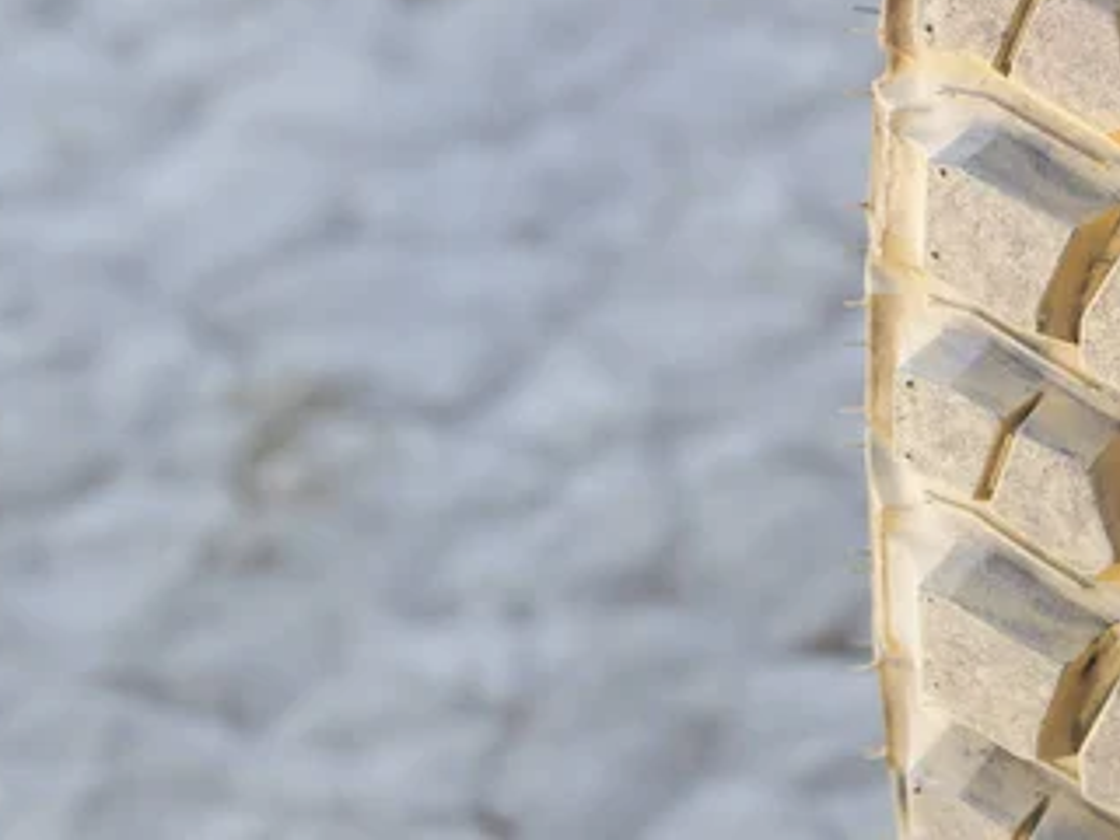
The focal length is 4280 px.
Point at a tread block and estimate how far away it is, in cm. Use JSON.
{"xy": [1006, 652], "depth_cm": 102.4}
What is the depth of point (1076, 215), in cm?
97.8
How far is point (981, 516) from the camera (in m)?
1.030
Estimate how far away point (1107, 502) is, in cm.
99.2
